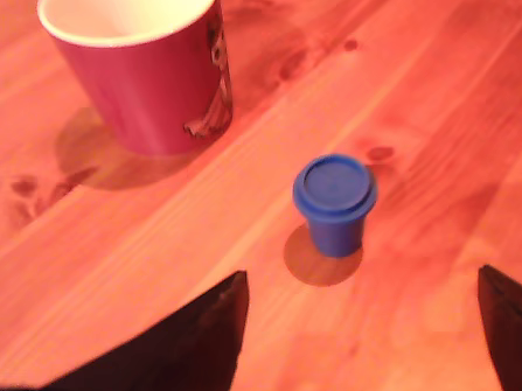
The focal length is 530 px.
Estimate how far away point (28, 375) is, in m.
0.211
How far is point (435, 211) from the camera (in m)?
0.263
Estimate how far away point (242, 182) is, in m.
0.276
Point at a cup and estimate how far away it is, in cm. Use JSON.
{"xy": [132, 16], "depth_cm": 29.0}
